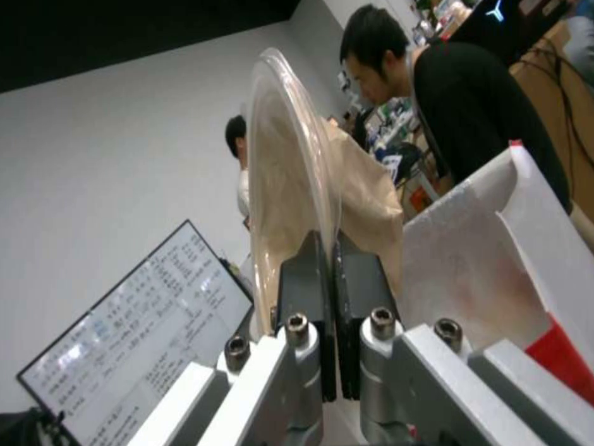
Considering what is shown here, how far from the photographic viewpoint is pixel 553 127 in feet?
4.298

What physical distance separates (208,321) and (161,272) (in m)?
0.506

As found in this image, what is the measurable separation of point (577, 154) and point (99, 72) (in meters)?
3.978

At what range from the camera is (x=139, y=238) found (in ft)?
9.166

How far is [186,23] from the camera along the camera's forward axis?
412.4 centimetres

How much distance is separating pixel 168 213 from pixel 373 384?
3.262m

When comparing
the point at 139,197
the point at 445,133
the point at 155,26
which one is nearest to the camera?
the point at 445,133

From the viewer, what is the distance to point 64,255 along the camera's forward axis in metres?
2.390

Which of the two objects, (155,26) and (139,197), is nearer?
(139,197)

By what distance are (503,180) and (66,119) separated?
3540mm

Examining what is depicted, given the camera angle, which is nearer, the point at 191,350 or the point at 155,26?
the point at 191,350

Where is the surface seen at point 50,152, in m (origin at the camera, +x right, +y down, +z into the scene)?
(-2.123, -0.454, 2.649)

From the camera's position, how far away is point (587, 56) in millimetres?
1239

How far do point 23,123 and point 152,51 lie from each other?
164.7cm

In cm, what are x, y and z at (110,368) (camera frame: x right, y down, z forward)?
(-127.7, 74.6, 209.4)

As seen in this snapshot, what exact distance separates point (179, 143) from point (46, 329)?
191.2 cm

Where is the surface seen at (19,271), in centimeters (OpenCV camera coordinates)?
(-197.5, 25.7, 218.6)

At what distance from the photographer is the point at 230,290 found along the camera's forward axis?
118.04 inches

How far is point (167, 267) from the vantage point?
2674mm

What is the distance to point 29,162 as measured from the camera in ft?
8.250

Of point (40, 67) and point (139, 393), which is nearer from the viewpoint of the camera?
point (139, 393)

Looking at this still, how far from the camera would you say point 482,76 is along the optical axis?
0.968 metres

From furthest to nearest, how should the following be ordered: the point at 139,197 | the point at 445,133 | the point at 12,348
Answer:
the point at 139,197 → the point at 12,348 → the point at 445,133
